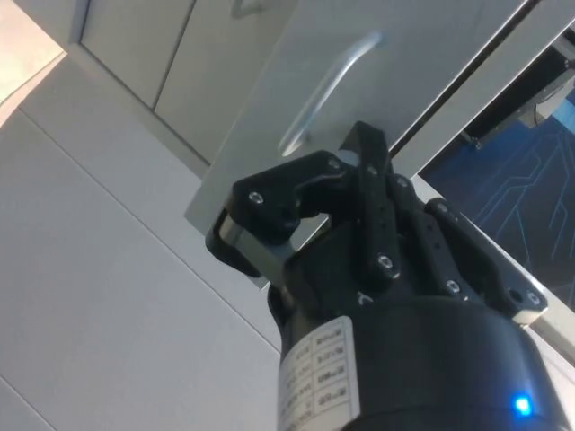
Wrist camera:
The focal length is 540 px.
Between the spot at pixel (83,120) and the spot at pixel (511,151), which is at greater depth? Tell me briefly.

It would be the spot at pixel (511,151).

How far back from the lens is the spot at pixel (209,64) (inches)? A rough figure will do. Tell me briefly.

Around 14 in.

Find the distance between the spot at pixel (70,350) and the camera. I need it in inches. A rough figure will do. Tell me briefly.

43 in.

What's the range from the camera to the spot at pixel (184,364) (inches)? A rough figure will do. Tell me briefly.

It's 44 in away.

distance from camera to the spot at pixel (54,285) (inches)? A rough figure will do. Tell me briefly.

44 in.

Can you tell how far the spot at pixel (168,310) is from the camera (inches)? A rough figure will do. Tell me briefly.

Depth: 44 in.

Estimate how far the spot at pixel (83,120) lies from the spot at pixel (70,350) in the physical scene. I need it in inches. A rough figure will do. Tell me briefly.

approx 19 in

